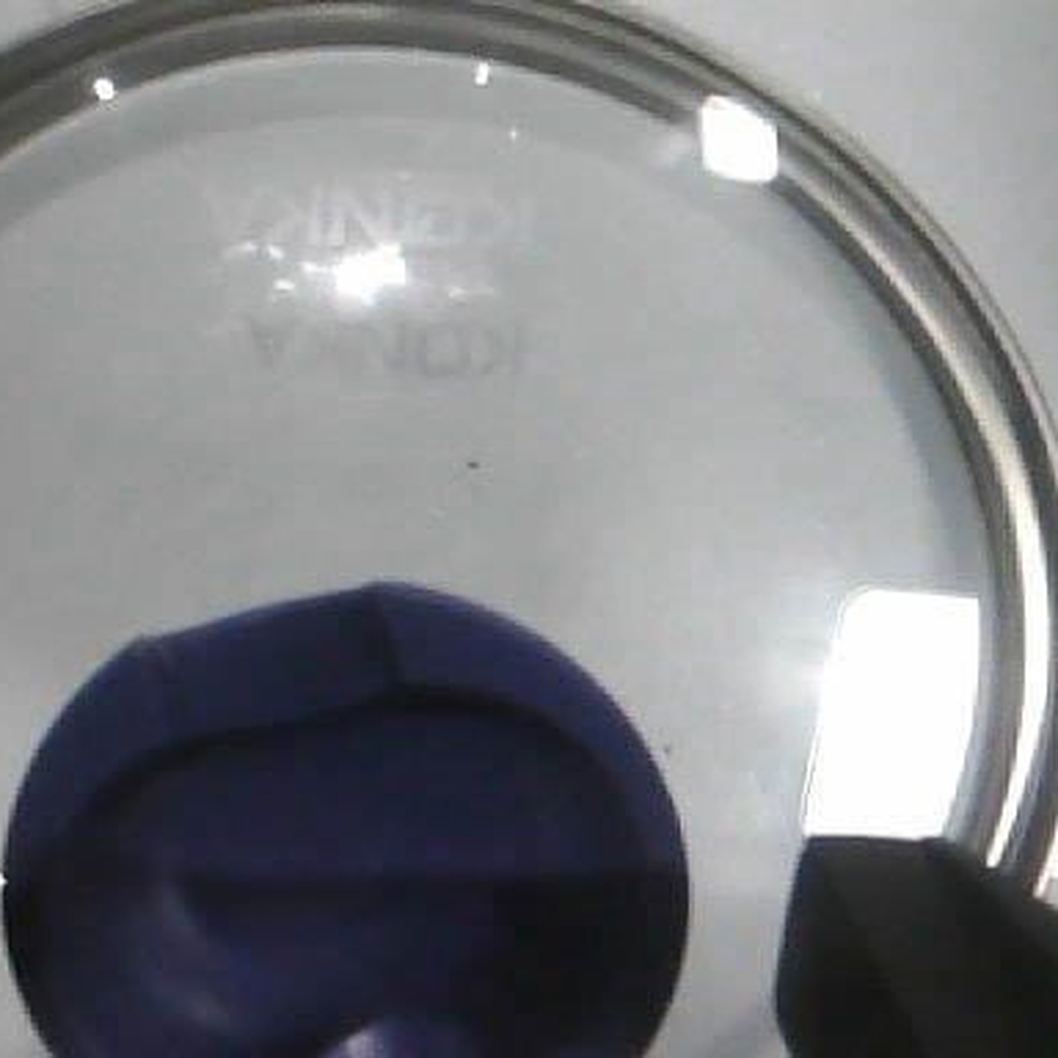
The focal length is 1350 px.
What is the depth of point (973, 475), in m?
0.166
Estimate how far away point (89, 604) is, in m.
0.174
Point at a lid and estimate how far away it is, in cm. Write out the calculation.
Pixel: (354, 632)
Endpoints: (12, 960), (679, 825)
Apparent span = √((679 − 12)² + (960 − 825)²) = 681 px
Actual span ≈ 5.9 cm
Distance = focal length × actual span ÷ apparent span = 1350 × 5.9 ÷ 681 = 11.7 cm
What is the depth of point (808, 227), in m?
0.161
